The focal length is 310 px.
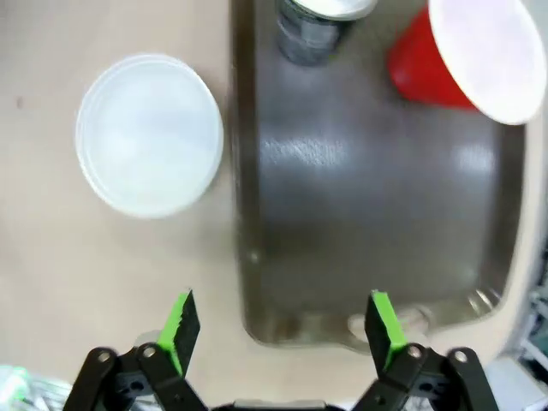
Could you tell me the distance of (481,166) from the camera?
262 millimetres

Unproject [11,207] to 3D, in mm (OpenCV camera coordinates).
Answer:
(-289, -5, 253)

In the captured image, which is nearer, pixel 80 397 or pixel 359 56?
pixel 80 397

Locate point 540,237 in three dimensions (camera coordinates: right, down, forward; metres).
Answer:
(0.339, 0.033, 0.293)

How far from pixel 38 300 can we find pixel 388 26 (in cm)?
46.8

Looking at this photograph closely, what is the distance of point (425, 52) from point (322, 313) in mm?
243

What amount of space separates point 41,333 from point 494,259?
1.796ft

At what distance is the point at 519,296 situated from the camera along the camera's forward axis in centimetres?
31.2

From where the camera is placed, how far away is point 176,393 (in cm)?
7.7

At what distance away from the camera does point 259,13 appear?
223 millimetres

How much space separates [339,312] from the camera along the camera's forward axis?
0.961ft

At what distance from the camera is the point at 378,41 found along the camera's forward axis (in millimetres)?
231

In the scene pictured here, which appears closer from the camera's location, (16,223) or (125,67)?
(125,67)

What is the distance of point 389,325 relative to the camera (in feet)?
0.346

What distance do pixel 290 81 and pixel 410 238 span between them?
179 millimetres

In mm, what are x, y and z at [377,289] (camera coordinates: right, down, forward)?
(100, 76, 288)

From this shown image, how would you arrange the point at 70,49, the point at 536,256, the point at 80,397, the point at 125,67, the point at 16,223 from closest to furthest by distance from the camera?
the point at 80,397 < the point at 125,67 < the point at 70,49 < the point at 16,223 < the point at 536,256

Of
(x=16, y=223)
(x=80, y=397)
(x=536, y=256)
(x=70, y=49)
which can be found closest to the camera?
(x=80, y=397)

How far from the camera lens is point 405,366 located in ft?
0.275

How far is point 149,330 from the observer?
0.292 metres

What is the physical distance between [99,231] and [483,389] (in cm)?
30.5

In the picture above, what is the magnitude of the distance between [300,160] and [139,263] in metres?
0.177

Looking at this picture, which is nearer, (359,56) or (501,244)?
(359,56)
